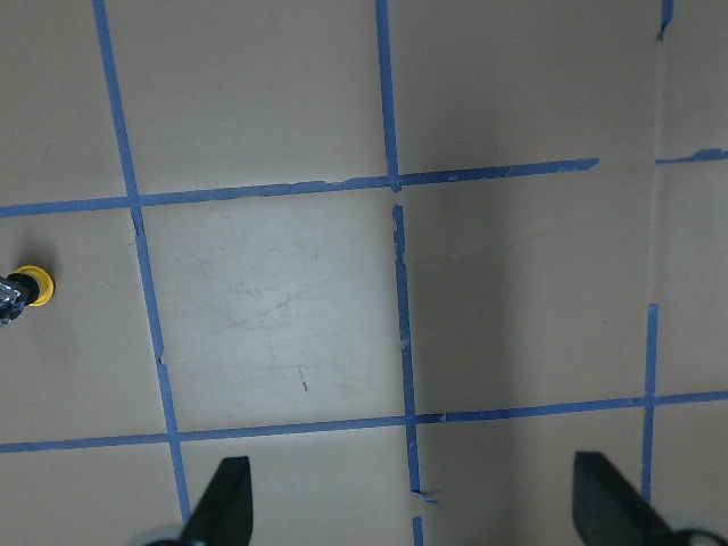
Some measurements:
Prompt: Camera-to-point column 2, row 117 range?
a) 471 mm b) 227 mm c) 975 mm
Response: a

Prompt: If you measured from the camera, would point column 24, row 465 or point column 13, row 29 be closer?
a) point column 13, row 29 b) point column 24, row 465
Response: a

Prompt: When you look at this picture and think about how far things are from the camera, which would you say is nearer, point column 391, row 92 or point column 200, row 436?
a) point column 391, row 92 b) point column 200, row 436
Response: a

Prompt: Point column 262, row 213 — depth?
a) 489 mm b) 1075 mm
Response: a

